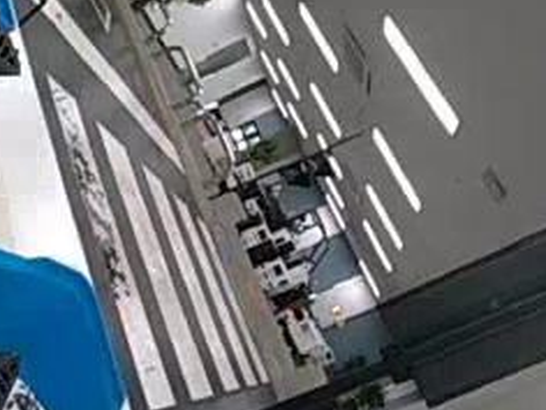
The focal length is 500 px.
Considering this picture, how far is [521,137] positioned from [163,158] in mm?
3805

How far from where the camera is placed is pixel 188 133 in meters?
7.41

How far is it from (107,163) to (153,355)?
1.54m

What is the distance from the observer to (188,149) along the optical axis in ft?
24.41

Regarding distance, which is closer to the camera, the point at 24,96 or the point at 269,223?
the point at 24,96

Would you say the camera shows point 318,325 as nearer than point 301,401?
No

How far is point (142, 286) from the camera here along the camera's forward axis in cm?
315.9

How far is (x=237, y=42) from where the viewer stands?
23.545ft

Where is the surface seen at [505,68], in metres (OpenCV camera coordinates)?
(1.515, -0.904, 3.563)

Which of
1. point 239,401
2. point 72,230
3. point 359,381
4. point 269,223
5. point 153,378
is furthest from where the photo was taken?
point 269,223

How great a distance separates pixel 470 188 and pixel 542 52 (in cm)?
197.3

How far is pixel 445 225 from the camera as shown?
19.944 ft

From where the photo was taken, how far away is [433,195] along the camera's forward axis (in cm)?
596.0

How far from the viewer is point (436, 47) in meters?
4.35

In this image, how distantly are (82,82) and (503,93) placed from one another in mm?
3190

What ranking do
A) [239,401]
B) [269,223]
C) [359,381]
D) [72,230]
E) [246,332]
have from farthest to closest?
[269,223] → [246,332] → [239,401] → [359,381] → [72,230]

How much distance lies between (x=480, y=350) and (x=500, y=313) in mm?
138

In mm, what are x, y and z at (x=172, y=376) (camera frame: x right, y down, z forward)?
(-617, 1045, 2992)

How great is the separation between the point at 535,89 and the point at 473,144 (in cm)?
117.3

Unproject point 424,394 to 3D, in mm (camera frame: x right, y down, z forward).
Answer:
(459, 586, 1616)

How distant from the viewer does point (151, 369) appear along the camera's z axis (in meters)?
2.71

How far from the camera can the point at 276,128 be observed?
24.677ft

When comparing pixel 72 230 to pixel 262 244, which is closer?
pixel 72 230
